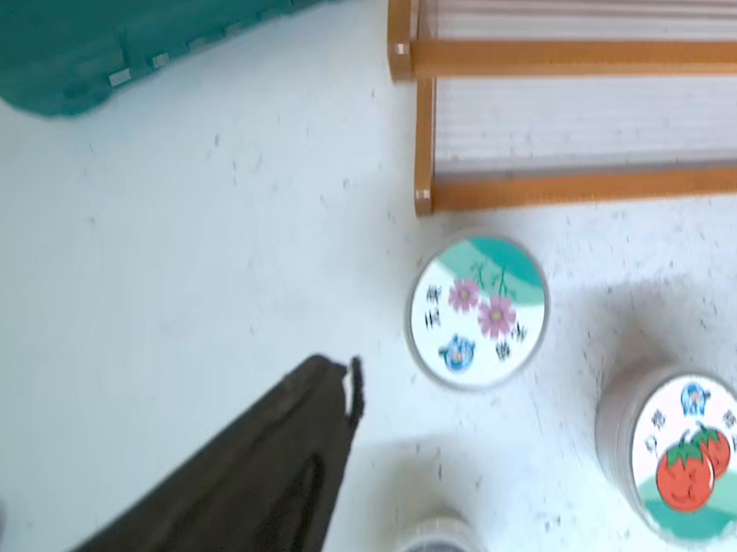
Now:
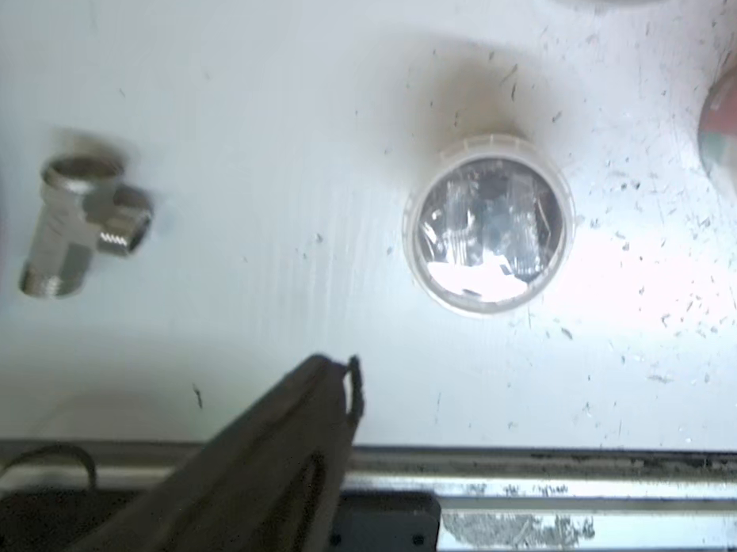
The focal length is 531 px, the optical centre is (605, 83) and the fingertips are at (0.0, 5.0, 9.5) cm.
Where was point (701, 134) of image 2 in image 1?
[597, 451]
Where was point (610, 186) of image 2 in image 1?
[536, 530]
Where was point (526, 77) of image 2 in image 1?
[449, 455]
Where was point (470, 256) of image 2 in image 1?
out of view
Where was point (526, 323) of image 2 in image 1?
out of view
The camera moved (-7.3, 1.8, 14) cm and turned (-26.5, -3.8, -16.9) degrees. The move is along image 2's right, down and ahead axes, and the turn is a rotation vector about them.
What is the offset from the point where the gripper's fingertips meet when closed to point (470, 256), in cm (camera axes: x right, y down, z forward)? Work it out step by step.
Match in image 1: out of view, so can't triangulate
Depth by eye ≈ 22.0 cm
Right of the camera ≈ -5.6 cm
Down from the camera ≈ 6.7 cm
From the fingertips = (right, down, depth) − fingertips = (-5.6, 6.7, 22.0) − (0.0, 5.0, 9.5) = (-5.6, 1.7, 12.5) cm
If I closed now, would that point be between the fingertips? no
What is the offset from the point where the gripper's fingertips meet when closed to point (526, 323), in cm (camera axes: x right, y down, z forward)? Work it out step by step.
Match in image 1: out of view, so can't triangulate
Depth by eye ≈ 28.7 cm
Right of the camera ≈ -4.3 cm
Down from the camera ≈ 12.1 cm
From the fingertips = (right, down, depth) − fingertips = (-4.3, 12.1, 28.7) − (0.0, 5.0, 9.5) = (-4.3, 7.1, 19.2) cm
If I closed now, would that point be between the fingertips? no
